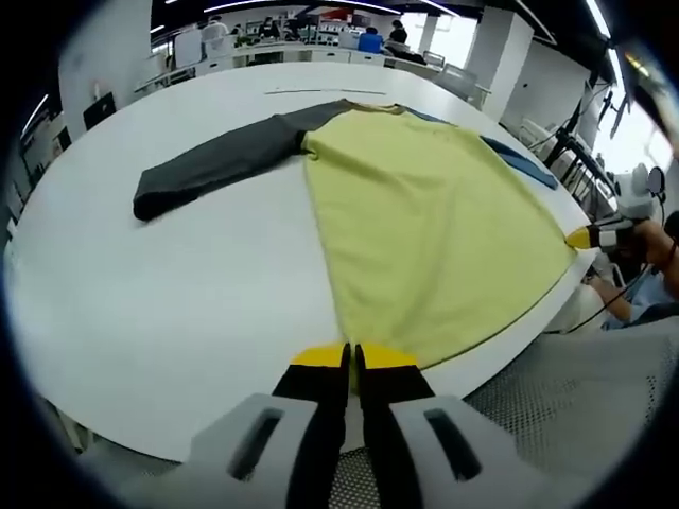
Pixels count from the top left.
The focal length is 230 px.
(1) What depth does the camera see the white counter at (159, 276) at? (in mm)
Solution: 128 millimeters
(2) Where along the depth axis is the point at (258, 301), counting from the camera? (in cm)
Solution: 13.4 centimeters
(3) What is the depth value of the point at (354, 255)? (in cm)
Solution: 16.6 centimeters
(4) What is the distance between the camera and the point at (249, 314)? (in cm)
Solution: 12.9 centimeters
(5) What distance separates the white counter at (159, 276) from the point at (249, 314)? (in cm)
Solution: 8.8 centimeters
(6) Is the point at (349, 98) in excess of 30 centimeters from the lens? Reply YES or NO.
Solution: YES
